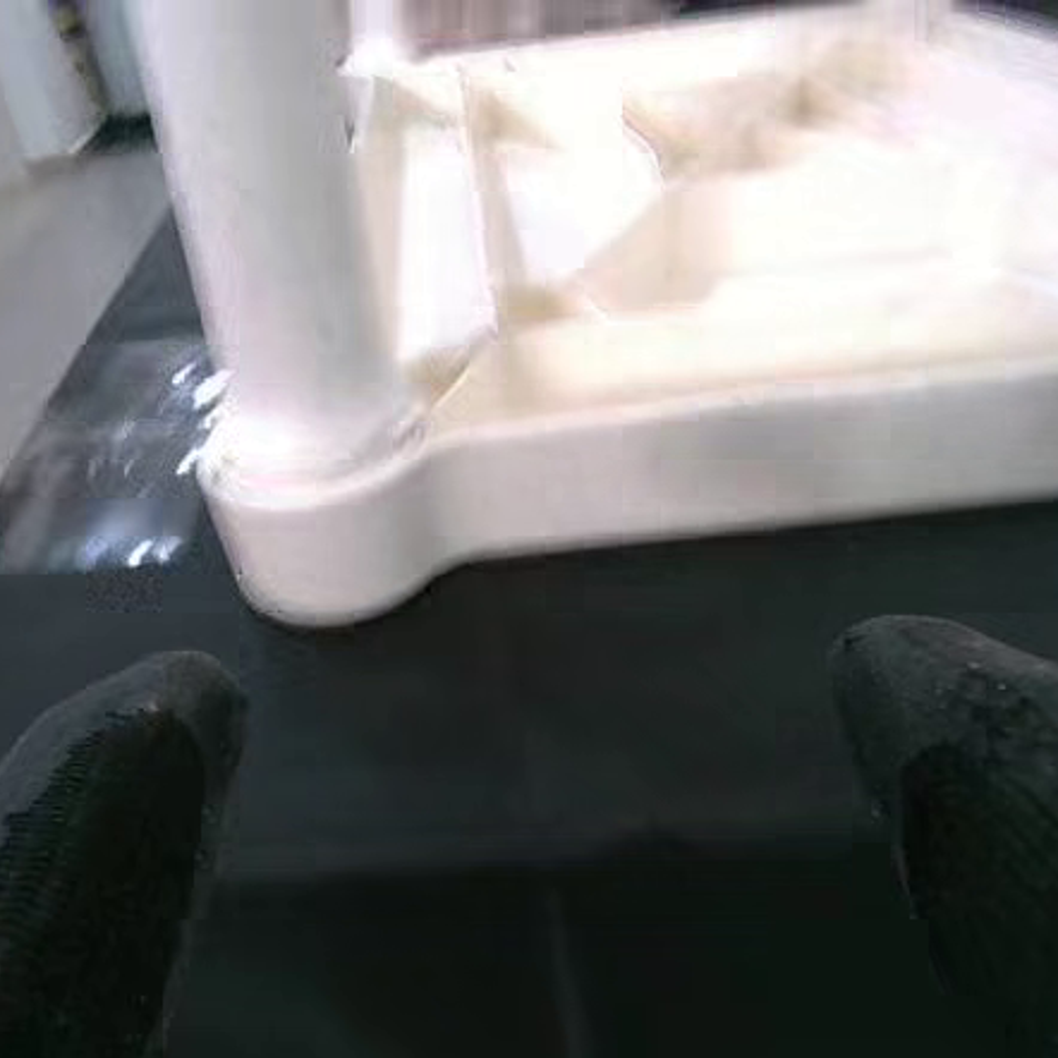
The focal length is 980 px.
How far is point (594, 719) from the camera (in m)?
0.193
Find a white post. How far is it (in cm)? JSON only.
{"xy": [242, 82], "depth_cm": 16.8}
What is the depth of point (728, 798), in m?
0.176
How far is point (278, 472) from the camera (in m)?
0.206
